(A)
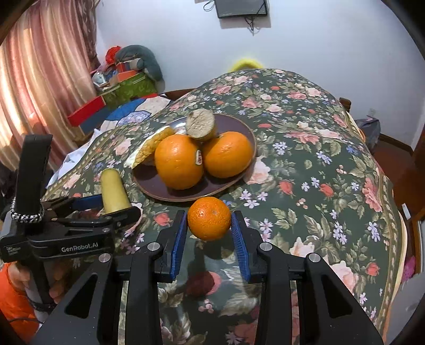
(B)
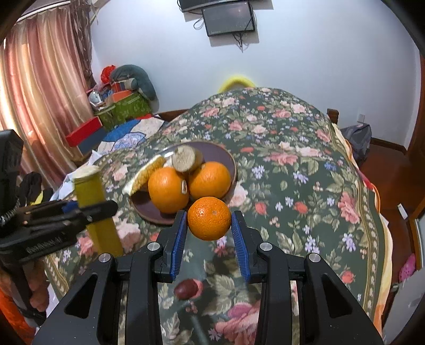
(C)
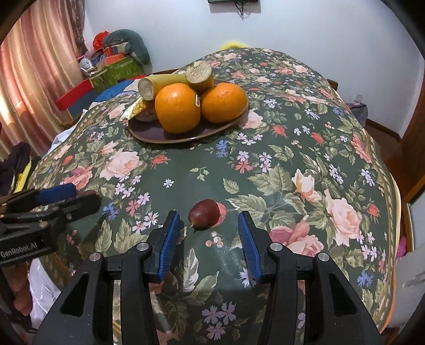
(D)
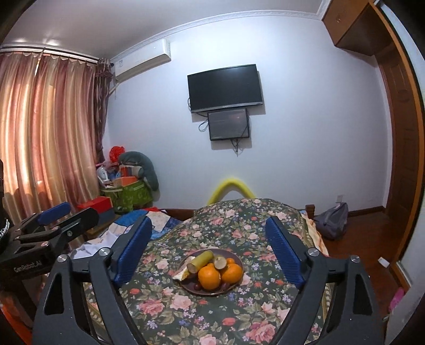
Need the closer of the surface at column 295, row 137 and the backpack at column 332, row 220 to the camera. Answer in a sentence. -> Of the surface at column 295, row 137 and the backpack at column 332, row 220, the camera is closer to the backpack at column 332, row 220.
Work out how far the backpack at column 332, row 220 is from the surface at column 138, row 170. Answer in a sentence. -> The direct distance between the backpack at column 332, row 220 and the surface at column 138, row 170 works out to 209 cm.
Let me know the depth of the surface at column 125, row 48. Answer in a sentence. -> The surface at column 125, row 48 sits 161 cm from the camera.
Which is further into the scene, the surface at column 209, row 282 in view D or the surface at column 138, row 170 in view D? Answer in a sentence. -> Comparing the surface at column 138, row 170 in view D and the surface at column 209, row 282 in view D, the more distant object is the surface at column 138, row 170 in view D.
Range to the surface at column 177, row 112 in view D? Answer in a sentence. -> The surface at column 177, row 112 in view D sits 171 cm from the camera.
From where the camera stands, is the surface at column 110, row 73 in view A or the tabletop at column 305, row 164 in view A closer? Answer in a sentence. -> Between the surface at column 110, row 73 in view A and the tabletop at column 305, row 164 in view A, the lens is nearest to the tabletop at column 305, row 164 in view A.
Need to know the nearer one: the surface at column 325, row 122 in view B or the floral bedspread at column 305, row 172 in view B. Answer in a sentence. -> Looking at the surface at column 325, row 122 in view B and the floral bedspread at column 305, row 172 in view B, the camera sits closer to the floral bedspread at column 305, row 172 in view B.
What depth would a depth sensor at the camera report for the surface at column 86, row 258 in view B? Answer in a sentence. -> The surface at column 86, row 258 in view B is at a depth of 19 cm.
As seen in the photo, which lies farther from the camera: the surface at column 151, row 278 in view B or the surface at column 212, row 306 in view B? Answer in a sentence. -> Of the surface at column 151, row 278 in view B and the surface at column 212, row 306 in view B, the one sitting further away is the surface at column 212, row 306 in view B.
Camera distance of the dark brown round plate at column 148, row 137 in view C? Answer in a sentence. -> From the lens, the dark brown round plate at column 148, row 137 in view C is about 21 cm away.
